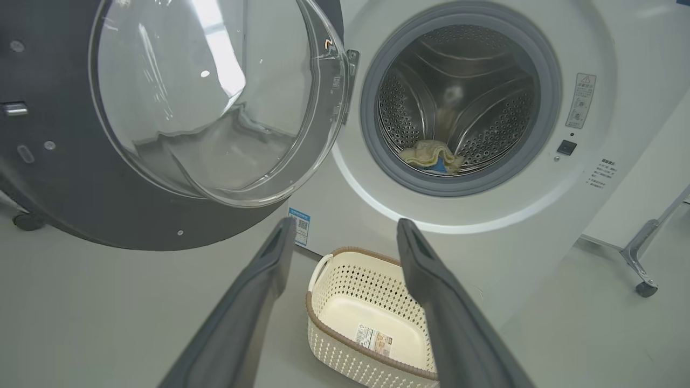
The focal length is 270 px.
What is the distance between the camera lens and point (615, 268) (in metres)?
1.004

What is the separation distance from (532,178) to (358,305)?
1.491 ft

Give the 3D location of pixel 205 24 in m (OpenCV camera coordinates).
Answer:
(-0.127, -0.152, 0.236)

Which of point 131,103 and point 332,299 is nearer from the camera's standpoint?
point 131,103

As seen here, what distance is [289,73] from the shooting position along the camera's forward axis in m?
0.341

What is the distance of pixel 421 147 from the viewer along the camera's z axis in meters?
0.753

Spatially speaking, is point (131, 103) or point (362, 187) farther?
point (362, 187)

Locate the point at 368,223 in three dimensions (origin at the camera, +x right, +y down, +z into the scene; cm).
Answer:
(5.9, 8.0, 61.2)

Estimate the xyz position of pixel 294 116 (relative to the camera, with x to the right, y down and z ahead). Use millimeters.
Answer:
(-75, -111, 403)

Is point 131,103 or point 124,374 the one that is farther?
point 124,374

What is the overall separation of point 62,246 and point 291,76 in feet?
2.426

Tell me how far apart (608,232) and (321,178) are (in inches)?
47.04

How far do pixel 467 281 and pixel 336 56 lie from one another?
0.518 m

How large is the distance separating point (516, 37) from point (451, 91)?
1.300ft

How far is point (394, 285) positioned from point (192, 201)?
46.2 centimetres

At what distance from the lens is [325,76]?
385mm

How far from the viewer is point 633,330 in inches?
28.91

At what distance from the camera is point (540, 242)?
0.476 metres

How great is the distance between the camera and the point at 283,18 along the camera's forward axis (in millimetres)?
290

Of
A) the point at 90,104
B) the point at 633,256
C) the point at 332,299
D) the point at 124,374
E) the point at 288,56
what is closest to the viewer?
the point at 90,104

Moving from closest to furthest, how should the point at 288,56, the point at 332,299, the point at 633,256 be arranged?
1. the point at 288,56
2. the point at 332,299
3. the point at 633,256

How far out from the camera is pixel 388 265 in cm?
59.8

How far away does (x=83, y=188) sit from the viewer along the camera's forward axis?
0.234 metres
